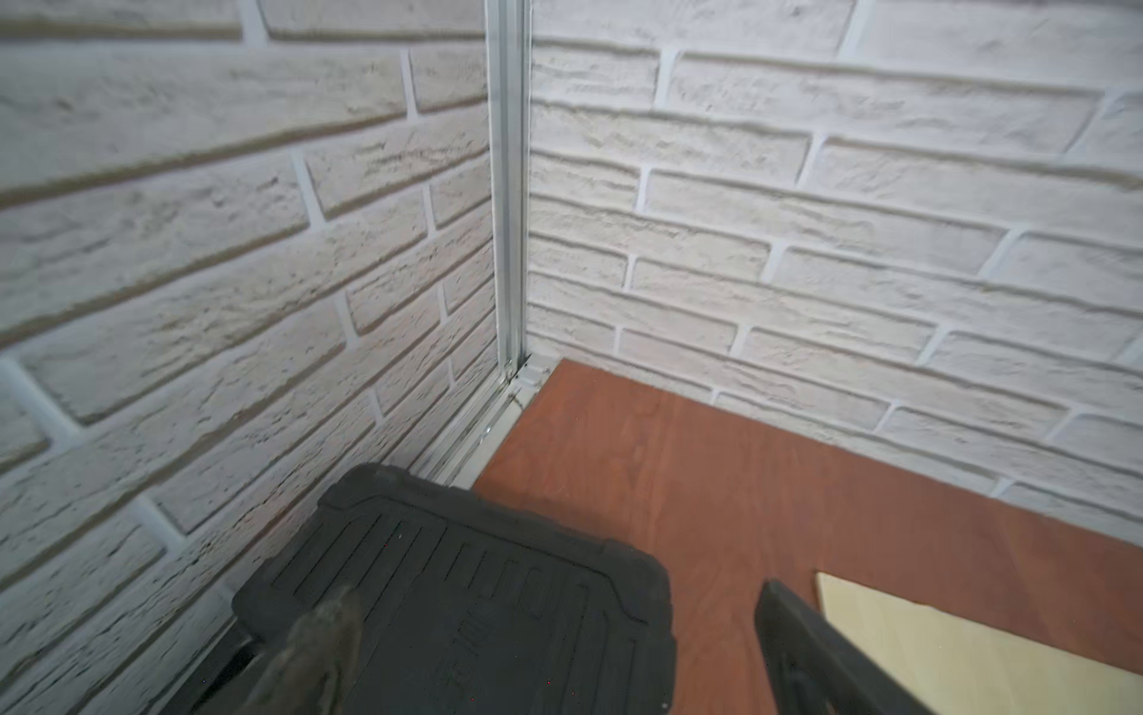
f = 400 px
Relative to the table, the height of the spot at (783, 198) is 25 cm.
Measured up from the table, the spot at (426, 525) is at 8 cm.
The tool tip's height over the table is 25 cm.
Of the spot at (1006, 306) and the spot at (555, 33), the spot at (1006, 306) is lower.
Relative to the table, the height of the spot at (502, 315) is 7 cm.
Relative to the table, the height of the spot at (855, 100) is 33 cm.
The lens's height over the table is 35 cm.
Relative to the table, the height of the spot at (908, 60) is 36 cm.
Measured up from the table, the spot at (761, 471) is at 0 cm.
